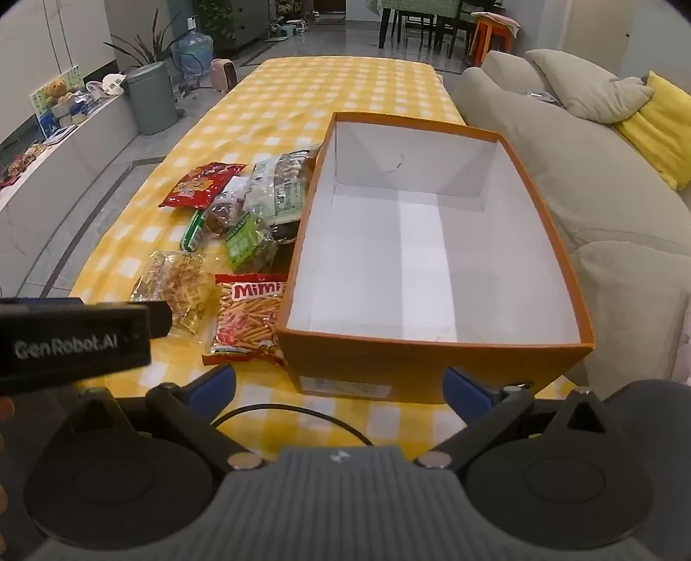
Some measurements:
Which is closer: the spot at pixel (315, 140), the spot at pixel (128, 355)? the spot at pixel (128, 355)
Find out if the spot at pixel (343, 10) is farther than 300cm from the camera yep
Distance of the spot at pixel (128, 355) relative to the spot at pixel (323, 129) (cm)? about 55cm
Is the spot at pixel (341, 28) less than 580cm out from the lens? yep
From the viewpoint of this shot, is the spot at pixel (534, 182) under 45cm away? nope
